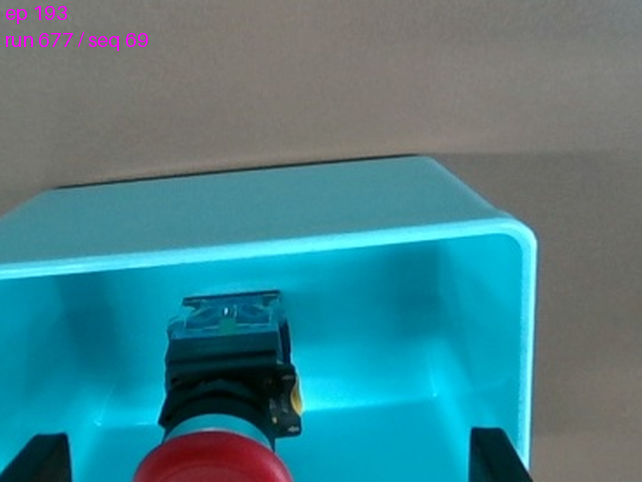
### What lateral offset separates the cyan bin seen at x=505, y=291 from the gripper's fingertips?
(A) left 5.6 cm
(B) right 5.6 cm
(B) right 5.6 cm

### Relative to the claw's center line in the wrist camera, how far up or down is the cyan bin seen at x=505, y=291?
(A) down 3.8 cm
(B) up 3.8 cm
(B) up 3.8 cm

